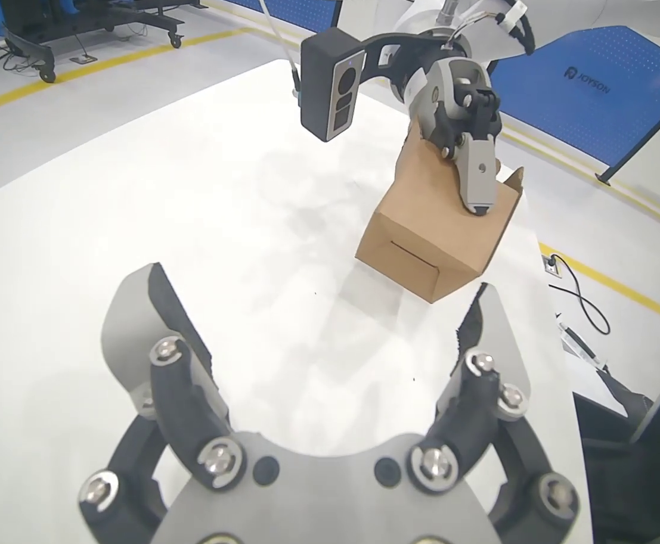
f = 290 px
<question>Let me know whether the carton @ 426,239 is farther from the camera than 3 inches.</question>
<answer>Yes</answer>
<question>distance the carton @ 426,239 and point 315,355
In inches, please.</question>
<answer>5.0</answer>
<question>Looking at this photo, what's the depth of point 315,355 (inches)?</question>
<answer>9.1</answer>
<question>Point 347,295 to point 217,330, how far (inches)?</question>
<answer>4.8</answer>
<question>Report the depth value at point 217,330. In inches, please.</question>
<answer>8.7</answer>
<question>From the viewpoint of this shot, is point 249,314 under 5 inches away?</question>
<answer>No</answer>
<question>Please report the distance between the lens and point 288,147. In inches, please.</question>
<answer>16.2</answer>
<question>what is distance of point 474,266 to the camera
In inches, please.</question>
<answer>7.0</answer>
